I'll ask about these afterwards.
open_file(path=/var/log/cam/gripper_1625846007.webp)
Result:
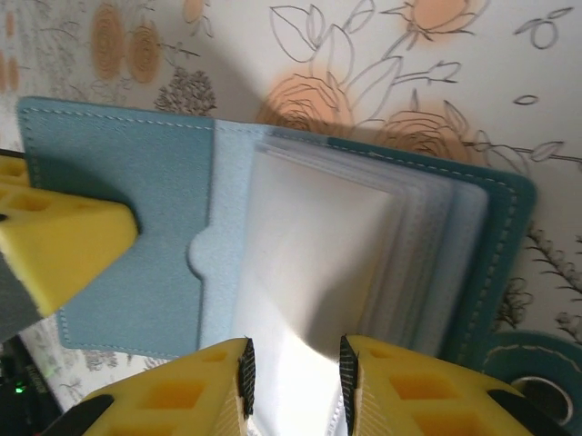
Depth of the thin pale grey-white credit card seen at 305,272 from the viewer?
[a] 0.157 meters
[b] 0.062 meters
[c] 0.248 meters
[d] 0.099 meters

[d]

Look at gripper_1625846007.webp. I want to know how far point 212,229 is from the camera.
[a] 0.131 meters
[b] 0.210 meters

[a]

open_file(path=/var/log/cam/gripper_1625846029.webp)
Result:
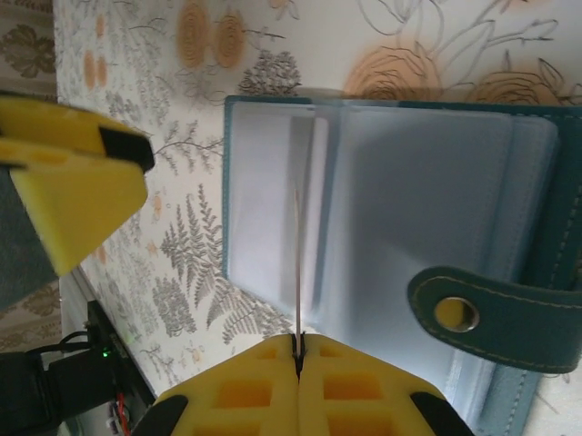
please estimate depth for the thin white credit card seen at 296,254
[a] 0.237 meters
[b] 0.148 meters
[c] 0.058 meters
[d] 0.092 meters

[b]

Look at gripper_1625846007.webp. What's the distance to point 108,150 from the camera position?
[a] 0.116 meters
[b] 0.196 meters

[a]

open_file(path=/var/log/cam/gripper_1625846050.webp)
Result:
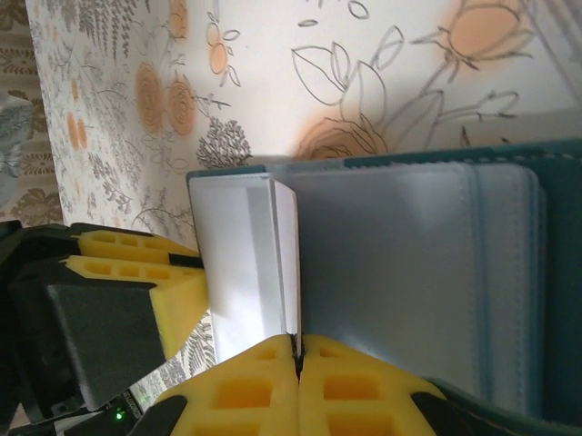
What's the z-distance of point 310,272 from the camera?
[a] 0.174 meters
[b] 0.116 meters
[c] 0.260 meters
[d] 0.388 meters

[b]

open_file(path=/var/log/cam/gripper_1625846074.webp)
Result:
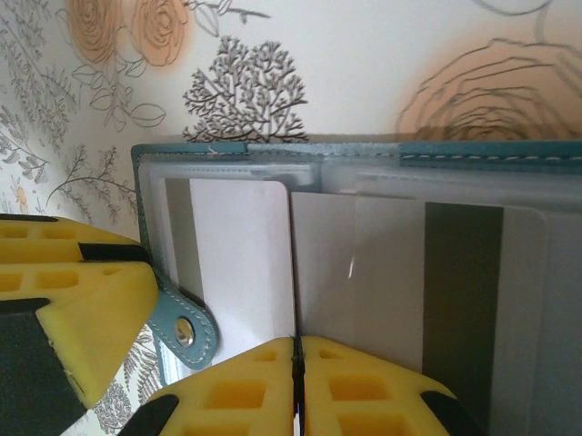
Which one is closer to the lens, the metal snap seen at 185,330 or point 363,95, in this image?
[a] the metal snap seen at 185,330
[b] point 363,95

[b]

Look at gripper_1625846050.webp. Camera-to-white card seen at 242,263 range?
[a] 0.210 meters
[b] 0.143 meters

[b]

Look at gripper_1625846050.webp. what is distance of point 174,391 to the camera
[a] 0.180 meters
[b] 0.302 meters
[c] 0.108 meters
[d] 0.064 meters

[d]

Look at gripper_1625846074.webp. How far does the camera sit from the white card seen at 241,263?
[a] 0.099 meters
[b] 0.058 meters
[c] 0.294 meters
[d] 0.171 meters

[a]

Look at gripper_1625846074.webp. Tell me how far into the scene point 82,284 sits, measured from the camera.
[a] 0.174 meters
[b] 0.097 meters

[b]

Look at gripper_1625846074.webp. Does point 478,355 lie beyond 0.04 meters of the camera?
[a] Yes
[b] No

[a]

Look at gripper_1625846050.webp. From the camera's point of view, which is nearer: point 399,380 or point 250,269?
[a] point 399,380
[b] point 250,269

[a]

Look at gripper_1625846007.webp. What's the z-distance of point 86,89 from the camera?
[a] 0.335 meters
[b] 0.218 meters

[b]

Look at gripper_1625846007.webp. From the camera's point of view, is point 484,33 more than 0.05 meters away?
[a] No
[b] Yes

[b]

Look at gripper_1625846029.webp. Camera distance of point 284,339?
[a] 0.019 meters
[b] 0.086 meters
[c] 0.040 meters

[b]

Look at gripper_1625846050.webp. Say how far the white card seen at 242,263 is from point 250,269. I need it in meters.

0.006 meters.

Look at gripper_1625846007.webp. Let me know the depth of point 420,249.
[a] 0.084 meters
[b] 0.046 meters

[a]

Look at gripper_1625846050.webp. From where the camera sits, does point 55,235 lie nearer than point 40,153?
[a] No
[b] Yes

[b]

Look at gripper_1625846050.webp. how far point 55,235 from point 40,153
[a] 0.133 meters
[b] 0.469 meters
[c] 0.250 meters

[b]

